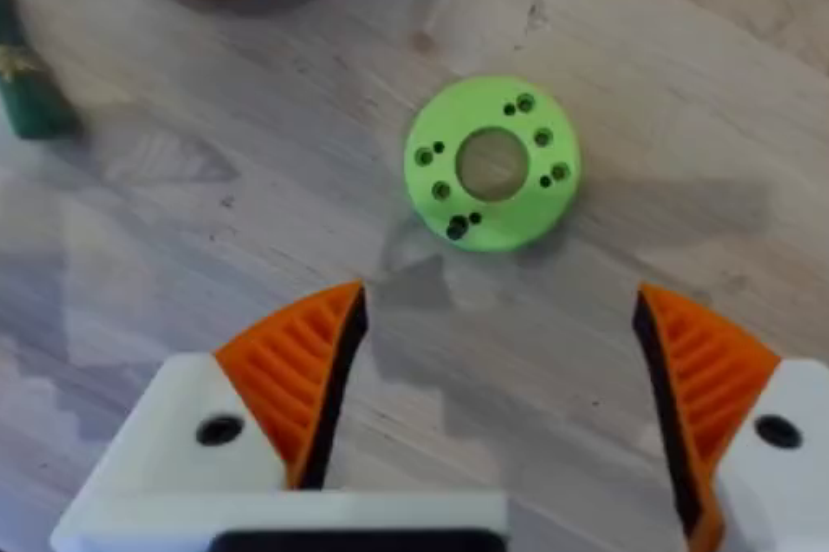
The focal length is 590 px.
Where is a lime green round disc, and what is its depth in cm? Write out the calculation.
Location: (487, 103)
Edge pixels: (404, 163), (579, 163)
Apparent size = 579 - 404 = 175 px
Physical size ≈ 8.7 cm
Distance from the camera = focal length · physical size / apparent size = 590 · 8.7 / 175 = 29.3 cm
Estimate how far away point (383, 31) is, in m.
0.310
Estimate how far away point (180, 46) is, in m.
0.313
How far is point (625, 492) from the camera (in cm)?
33.2
